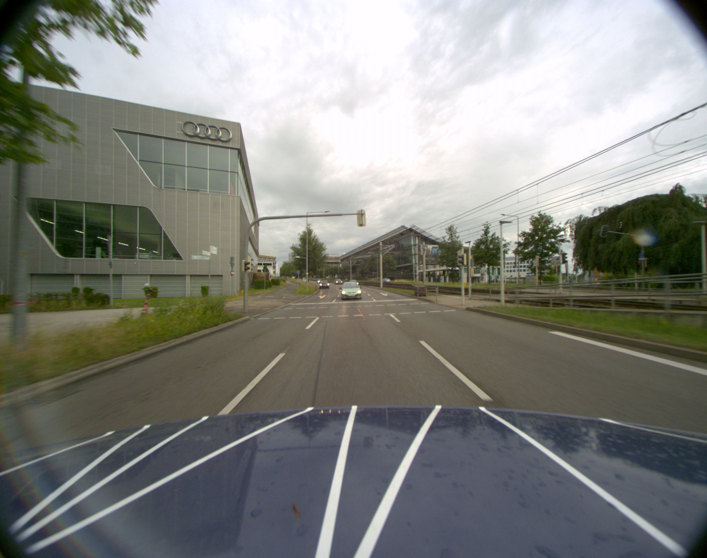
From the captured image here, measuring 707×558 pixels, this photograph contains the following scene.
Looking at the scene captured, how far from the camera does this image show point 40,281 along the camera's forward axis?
1095 inches

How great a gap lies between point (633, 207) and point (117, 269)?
58.1 meters

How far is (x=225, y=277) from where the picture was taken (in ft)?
108

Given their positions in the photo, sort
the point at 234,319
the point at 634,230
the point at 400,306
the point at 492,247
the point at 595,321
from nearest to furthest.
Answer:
the point at 595,321 → the point at 234,319 → the point at 400,306 → the point at 634,230 → the point at 492,247

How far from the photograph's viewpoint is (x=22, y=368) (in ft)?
14.0

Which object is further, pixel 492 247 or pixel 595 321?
pixel 492 247

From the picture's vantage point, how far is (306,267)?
3966 centimetres

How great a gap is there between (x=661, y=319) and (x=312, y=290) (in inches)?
1150

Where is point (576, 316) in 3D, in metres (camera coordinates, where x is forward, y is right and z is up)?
(7.82, 6.97, -1.09)

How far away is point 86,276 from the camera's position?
95.1ft

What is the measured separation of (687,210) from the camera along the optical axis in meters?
23.7

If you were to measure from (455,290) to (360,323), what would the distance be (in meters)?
21.0

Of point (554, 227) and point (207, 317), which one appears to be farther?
point (554, 227)

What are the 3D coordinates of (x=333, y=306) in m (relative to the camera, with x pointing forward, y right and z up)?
(16.57, -1.40, -1.65)

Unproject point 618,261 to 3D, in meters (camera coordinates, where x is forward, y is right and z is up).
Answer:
(26.45, 28.05, 2.18)

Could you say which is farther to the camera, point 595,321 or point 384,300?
point 384,300

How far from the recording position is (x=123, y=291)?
1167 inches

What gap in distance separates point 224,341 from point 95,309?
12.3 meters

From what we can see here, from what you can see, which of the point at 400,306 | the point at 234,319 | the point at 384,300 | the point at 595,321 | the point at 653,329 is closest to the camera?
the point at 653,329

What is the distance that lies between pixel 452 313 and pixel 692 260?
92.0 feet

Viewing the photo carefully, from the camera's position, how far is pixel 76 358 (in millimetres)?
4983

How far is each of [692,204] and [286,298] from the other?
40.2m

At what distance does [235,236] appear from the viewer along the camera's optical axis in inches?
1312
